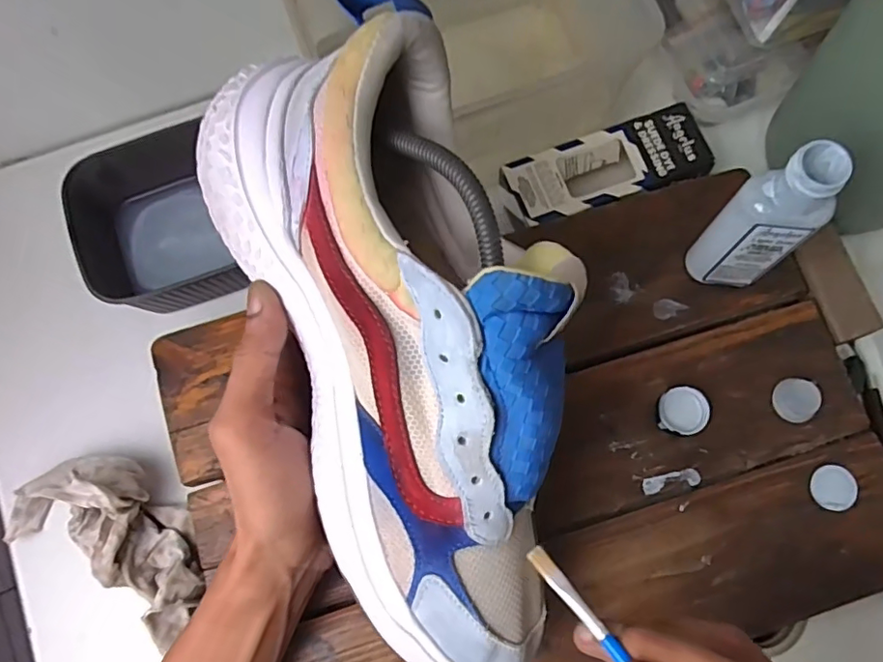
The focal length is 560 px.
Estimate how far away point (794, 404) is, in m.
0.340
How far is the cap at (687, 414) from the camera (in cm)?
34.2
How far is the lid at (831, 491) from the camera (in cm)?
33.4
